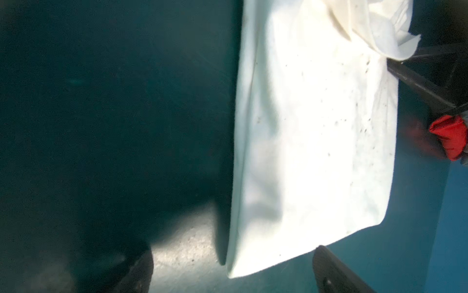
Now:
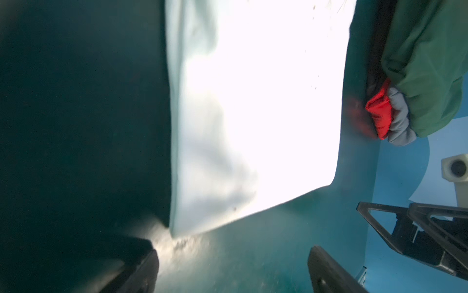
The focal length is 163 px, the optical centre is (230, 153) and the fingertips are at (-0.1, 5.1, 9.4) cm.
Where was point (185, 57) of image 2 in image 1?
[251, 139]
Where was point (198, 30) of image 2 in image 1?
[262, 120]
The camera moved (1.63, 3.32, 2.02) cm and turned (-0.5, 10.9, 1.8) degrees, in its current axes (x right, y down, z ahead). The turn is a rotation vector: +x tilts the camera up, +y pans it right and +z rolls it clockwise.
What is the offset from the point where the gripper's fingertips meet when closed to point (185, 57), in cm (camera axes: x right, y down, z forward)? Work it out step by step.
Match in image 1: (251, 139)
Lens distortion: small
Without the rotation = (251, 139) rotated by (0.5, -10.9, -1.8) degrees = (219, 137)
Shift in y = 137 - 57 = 80 px
Pixels from centre = 137 - 153 = -16 px
Depth = (focal length * move down - pixels from centre * move ahead) / shift = (163 * 3.32 - (-16) * 2.02) / 80 = (541.16 - (-32.32)) / 80 = 573.48 / 80 = 7.2 cm
Right of the camera ~ -2.0 cm
Down from the camera ~ -4.0 cm
Offset = (right, down, depth) - fingertips = (-2.0, -4.0, 7.2) - (-0.1, 5.1, 9.4) = (-1.9, -9.1, -2.2) cm
If I closed now, would that point be between the fingertips? no
